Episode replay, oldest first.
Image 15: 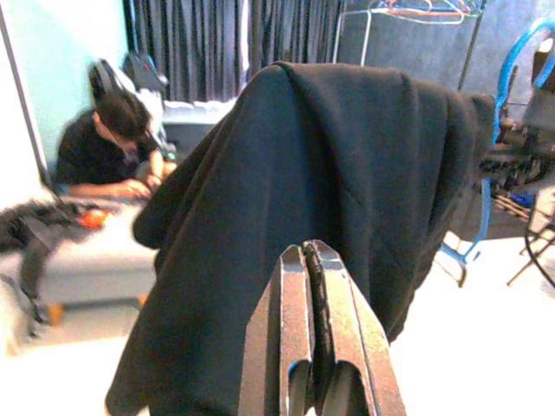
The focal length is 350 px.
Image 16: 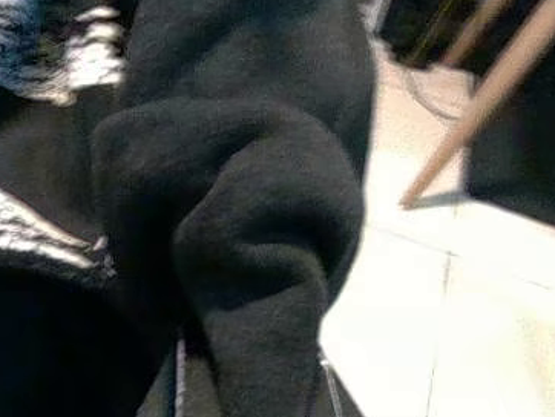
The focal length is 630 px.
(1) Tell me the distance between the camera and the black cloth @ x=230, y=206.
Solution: 0.080 meters from the camera.
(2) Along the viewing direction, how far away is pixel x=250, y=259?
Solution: About 0.078 meters.
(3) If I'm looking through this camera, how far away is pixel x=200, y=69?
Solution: Its depth is about 0.104 meters.
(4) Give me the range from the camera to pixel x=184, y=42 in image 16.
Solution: Roughly 0.105 meters.
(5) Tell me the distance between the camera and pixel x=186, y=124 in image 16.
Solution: Roughly 0.093 meters.
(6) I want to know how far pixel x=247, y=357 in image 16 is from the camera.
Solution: About 0.075 meters from the camera.
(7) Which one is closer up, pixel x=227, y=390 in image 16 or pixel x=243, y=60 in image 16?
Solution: Pixel x=227, y=390 in image 16, it seems.
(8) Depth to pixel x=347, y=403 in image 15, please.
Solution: About 0.066 meters.
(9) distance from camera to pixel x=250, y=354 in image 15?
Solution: Approximately 0.073 meters.
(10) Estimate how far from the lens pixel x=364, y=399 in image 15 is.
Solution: Close to 0.062 meters.
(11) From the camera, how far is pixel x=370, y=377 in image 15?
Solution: I'd say 0.063 meters.
